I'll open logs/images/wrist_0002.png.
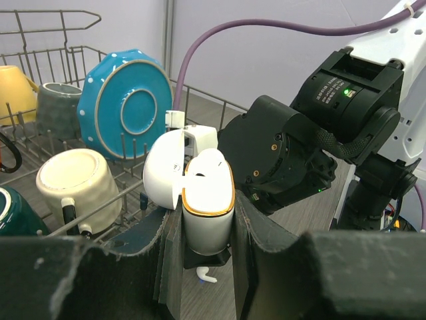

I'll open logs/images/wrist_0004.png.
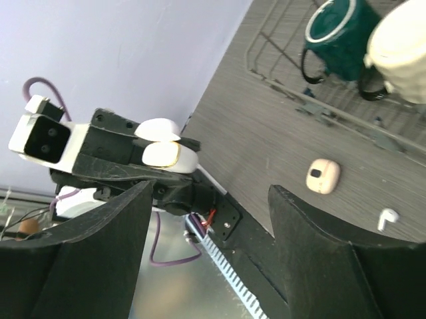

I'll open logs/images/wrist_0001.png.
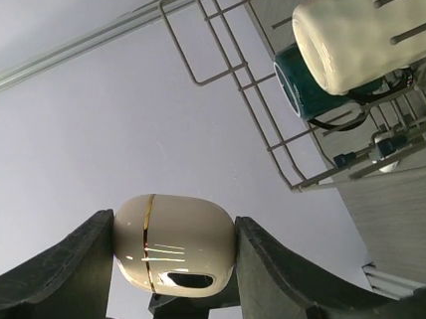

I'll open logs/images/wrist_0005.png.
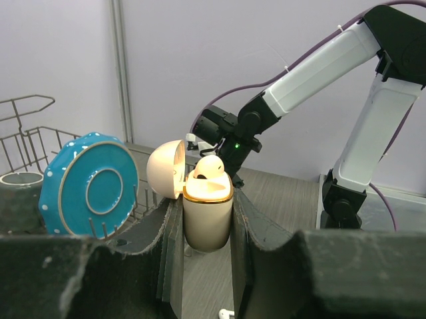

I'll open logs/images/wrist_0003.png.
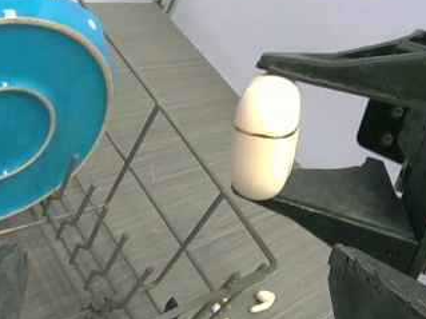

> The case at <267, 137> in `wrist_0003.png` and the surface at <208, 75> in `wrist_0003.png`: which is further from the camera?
That's the surface at <208, 75> in `wrist_0003.png`.
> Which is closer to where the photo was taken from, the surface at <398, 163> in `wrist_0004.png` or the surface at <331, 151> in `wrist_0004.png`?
It looks like the surface at <398, 163> in `wrist_0004.png` is nearer.
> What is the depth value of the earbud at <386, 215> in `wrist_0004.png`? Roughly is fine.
330 mm, roughly.
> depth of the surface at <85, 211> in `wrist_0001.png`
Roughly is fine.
Its depth is about 861 mm.
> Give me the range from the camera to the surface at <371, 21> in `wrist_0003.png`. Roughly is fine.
691 mm, roughly.
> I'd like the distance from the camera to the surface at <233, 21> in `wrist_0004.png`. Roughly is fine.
It's 746 mm away.
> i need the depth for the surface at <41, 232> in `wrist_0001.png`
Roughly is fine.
851 mm.
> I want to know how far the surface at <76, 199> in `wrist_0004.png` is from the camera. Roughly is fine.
Its depth is about 480 mm.
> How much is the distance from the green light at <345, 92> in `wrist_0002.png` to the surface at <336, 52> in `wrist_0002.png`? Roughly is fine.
Around 52 mm.
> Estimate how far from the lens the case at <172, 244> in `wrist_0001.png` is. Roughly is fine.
That's 129 mm.
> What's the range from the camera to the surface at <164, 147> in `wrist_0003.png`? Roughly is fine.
Roughly 626 mm.
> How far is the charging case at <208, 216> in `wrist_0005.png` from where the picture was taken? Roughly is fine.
That's 109 mm.
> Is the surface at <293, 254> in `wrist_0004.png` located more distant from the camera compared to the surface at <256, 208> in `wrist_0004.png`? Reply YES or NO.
NO.
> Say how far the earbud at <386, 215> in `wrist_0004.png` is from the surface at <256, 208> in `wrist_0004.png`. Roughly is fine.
It's about 217 mm.
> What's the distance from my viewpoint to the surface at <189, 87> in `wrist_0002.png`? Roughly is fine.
Depth: 506 mm.
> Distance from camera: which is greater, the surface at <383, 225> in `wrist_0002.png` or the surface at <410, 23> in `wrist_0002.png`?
Probably the surface at <383, 225> in `wrist_0002.png`.
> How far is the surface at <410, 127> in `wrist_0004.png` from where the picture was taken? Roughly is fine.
I'd say 345 mm.
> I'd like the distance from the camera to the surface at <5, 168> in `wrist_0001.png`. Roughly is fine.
It's about 872 mm away.
